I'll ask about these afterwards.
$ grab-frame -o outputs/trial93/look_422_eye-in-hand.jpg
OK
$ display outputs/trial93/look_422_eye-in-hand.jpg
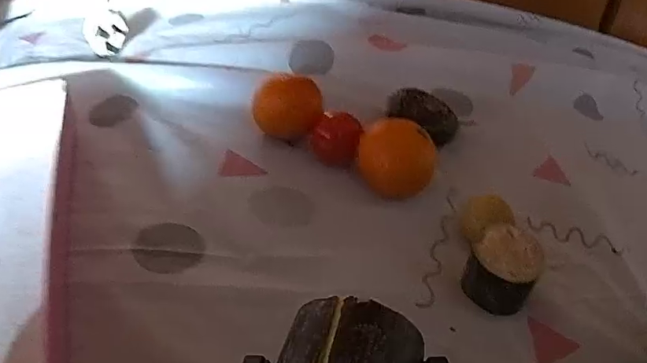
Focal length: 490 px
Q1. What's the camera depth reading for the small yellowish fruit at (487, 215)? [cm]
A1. 21.8

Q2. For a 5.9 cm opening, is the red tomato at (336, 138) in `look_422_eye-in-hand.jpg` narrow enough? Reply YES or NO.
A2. YES.

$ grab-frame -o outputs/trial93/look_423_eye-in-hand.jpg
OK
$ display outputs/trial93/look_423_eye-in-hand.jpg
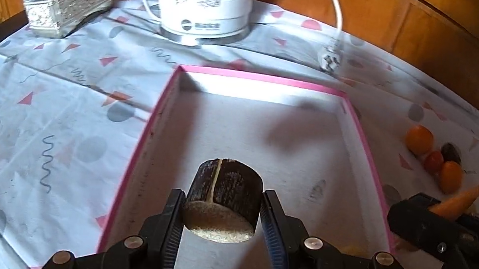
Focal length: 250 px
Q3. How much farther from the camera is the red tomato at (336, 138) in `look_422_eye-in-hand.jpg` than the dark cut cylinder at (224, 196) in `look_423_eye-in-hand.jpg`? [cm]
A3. 14.1

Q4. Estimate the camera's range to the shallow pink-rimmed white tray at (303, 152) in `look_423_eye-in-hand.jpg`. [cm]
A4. 21.5

